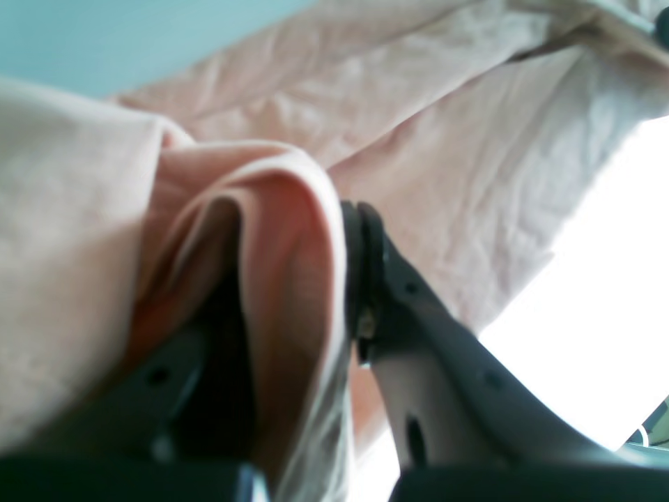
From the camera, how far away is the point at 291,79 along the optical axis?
208 millimetres

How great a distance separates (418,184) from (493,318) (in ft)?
0.28

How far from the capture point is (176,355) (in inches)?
2.56

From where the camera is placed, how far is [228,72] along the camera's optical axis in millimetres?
196

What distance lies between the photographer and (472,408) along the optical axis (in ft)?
0.19

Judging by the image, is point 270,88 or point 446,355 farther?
point 270,88

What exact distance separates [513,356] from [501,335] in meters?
0.01

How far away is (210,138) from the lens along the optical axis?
0.617ft

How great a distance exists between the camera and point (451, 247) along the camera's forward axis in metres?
0.20

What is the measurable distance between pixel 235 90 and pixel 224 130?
0.080 feet

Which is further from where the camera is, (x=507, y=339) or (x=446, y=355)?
(x=507, y=339)

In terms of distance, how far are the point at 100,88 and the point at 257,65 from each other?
0.253 ft

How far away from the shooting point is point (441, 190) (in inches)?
8.45

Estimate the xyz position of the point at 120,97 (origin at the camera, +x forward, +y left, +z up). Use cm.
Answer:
(17.7, 10.1, 7.3)

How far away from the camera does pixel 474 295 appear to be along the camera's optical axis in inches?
7.99

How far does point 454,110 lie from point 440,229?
7.8cm

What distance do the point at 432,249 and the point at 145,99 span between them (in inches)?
6.35

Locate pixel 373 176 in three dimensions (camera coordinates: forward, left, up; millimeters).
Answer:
(209, -22, 41)

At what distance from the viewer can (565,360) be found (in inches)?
8.54

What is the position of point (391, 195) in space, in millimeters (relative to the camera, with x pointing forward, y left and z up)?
(209, -31, 30)

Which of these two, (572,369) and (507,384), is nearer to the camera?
(507,384)
